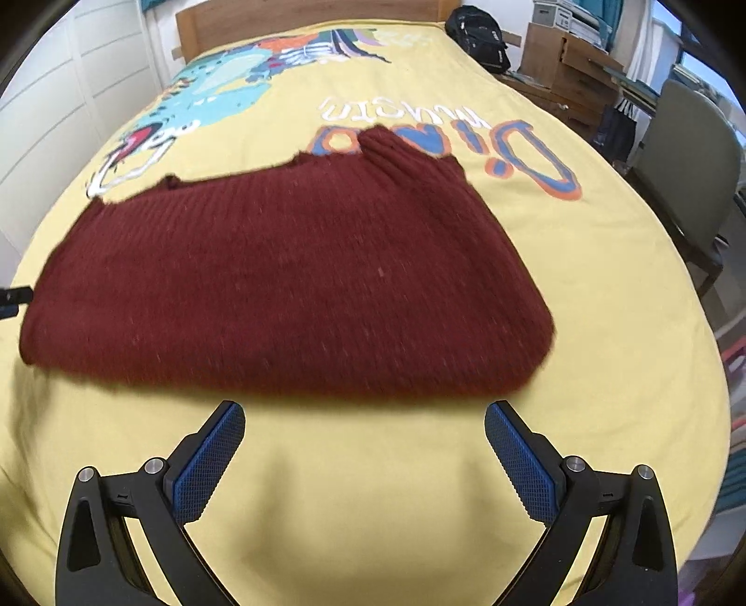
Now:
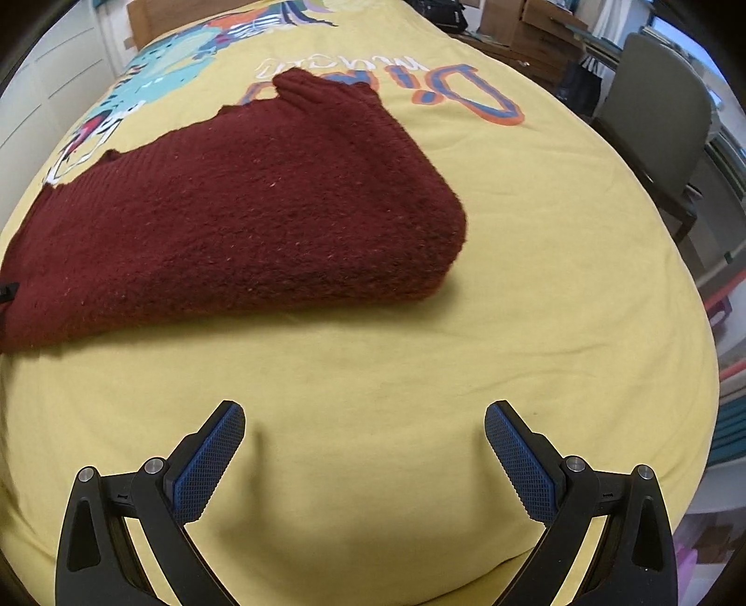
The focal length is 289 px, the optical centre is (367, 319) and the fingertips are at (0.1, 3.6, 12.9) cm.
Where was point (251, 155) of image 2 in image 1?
[351, 231]
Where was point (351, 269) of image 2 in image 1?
[461, 375]
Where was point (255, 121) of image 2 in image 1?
[346, 186]
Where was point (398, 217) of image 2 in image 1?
[503, 330]
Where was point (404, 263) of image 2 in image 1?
[506, 374]
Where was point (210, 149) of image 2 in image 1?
[301, 211]
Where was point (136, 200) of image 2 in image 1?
[217, 254]
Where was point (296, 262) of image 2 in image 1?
[414, 365]
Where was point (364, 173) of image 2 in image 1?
[469, 275]
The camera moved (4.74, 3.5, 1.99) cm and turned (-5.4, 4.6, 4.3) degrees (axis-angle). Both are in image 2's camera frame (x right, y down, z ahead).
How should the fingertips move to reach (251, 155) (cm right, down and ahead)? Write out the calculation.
Same point in image 1: (351, 231)
Lens distortion: too large to triangulate
Depth ≈ 15.9 cm
Right of the camera ≈ -7.8 cm
Down from the camera ≈ -11.0 cm
Offset = (right, down, depth) - fingertips = (-7.8, -11.0, 15.9) - (0.1, 3.6, 12.9) = (-7.9, -14.6, 3.0) cm
Between the fingers? no
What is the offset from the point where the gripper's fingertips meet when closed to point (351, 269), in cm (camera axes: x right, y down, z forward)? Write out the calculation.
Same point in image 1: (461, 375)
Lens distortion: small
Corrected for the turn = (461, 375) rotated by (5.4, -4.6, -4.3) degrees = (438, 340)
Shift in x = 438 - 351 = 87 px
Pixels from centre = 438 - 367 = 71 px
Depth = (focal length × move right - pixels from centre × move ahead) / shift = (289 × 4.74 - 71 × 1.99) / 87 = (1369.86 - 141.29) / 87 = 1228.57 / 87 = 14.1 cm
Right of the camera = (x - centre x) × depth / focal length = (351 - 367) × 14.1 / 289 = -0.8 cm
Down from the camera = (y - centre y) × depth / focal length = (269 - 319) × 14.1 / 289 = -2.4 cm
Offset = (right, down, depth) - fingertips = (-0.8, -2.4, 14.1) - (0.1, 3.6, 12.9) = (-0.9, -6.0, 1.2) cm
Between the fingers? no
